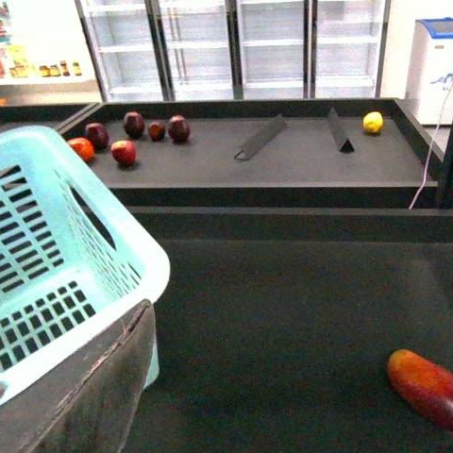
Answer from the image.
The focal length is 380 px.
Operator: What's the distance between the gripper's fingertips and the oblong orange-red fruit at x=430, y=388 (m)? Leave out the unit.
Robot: 0.449
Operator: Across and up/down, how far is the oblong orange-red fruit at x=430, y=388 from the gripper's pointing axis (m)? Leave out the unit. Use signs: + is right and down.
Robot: 0.184, 0.337
